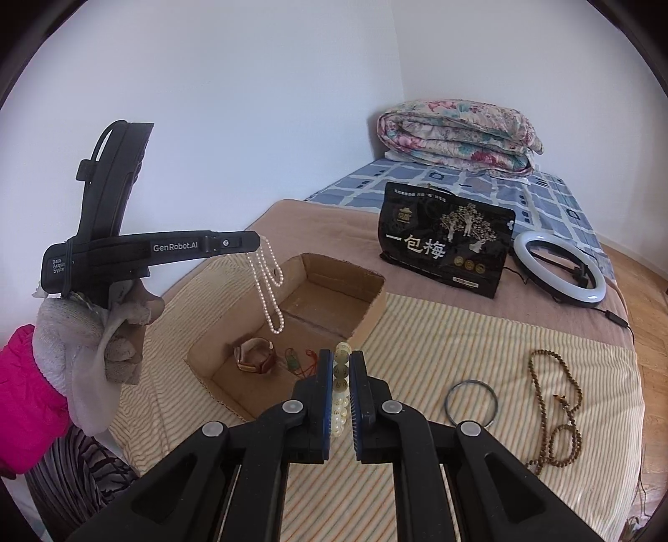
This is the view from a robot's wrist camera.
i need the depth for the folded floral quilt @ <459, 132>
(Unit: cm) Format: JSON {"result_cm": 84.1}
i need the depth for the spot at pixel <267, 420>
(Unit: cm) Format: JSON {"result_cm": 7.4}
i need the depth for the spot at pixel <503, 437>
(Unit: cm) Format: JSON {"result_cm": 21.3}
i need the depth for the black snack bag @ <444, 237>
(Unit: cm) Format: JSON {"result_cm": 39.7}
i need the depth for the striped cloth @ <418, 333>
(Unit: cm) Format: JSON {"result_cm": 34.9}
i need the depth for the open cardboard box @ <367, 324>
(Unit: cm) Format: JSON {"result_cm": 32.5}
